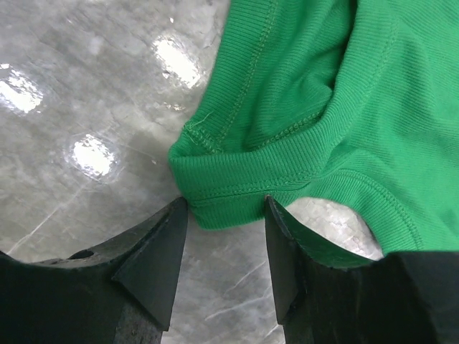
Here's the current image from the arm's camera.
Question: how far do the fingers have to go forward to get to the green cloth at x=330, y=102
Measure in mm. No need to be exact. Leave out the unit.
Answer: 42

Question: Determine the left-right offset of the green cloth from the fingertips. Measure in mm. No need to be exact.
Answer: right 56

